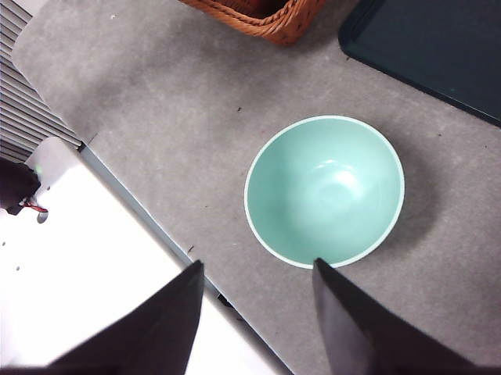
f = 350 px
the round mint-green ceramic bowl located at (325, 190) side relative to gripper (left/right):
right
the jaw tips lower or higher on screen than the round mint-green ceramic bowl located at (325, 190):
lower
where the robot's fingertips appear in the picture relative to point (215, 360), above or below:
above
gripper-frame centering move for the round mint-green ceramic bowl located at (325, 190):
right by 61 mm / down by 46 mm
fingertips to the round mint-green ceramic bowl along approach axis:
190 mm
